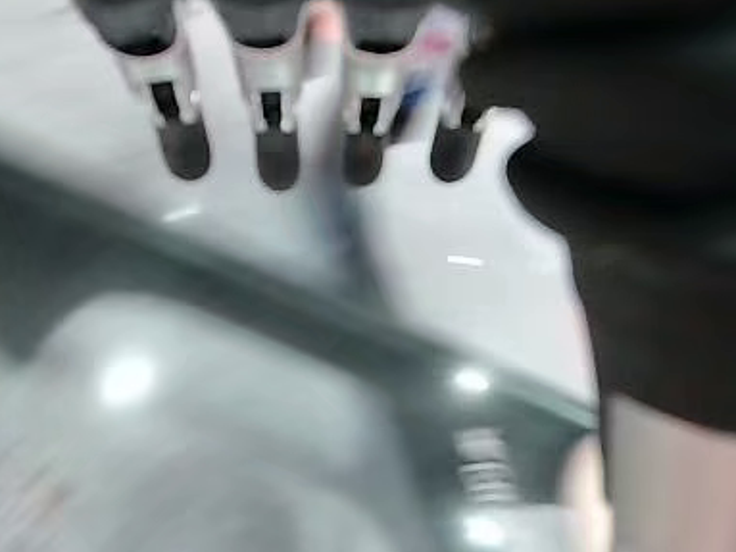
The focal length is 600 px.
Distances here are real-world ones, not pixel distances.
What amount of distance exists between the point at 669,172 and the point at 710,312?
12 mm

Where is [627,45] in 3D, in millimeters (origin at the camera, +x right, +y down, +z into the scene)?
(29, -26, 72)

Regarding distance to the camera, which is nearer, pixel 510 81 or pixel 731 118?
pixel 731 118

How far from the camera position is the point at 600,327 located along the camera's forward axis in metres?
0.065

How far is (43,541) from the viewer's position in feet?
1.978

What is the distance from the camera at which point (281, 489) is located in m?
0.745

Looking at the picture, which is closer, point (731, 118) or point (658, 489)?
point (731, 118)

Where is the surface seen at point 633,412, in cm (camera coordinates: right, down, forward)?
(2.8, 1.5, 6.6)

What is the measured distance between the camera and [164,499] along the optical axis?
67.8 centimetres

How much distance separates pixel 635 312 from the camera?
0.195 ft

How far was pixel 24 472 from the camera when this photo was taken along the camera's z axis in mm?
628

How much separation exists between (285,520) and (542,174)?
0.748 metres

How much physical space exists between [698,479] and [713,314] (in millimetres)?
23

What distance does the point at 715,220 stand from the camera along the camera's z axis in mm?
50

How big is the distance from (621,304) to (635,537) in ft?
0.163

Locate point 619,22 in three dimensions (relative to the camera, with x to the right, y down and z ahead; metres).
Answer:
(0.028, -0.029, 0.073)

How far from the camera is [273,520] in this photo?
722 millimetres

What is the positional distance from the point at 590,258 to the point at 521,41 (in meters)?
0.037

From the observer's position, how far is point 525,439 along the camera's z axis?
47.0 centimetres

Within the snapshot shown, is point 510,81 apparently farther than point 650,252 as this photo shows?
Yes
